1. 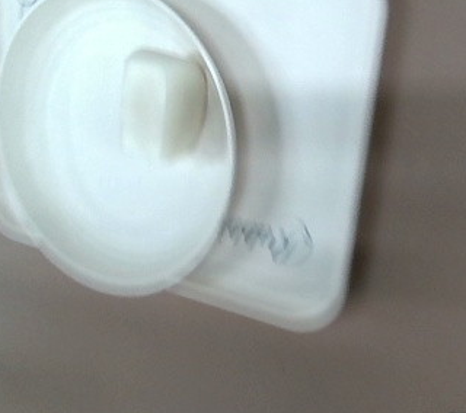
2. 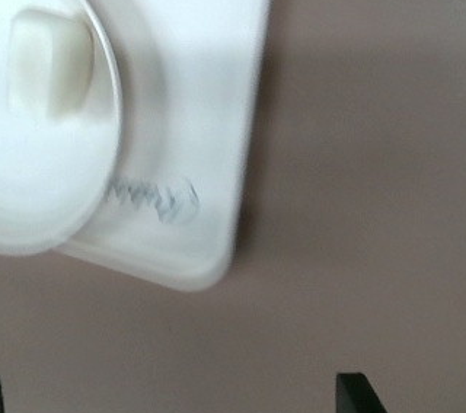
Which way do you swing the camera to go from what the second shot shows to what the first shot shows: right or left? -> left
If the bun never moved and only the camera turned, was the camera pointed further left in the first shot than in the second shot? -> yes
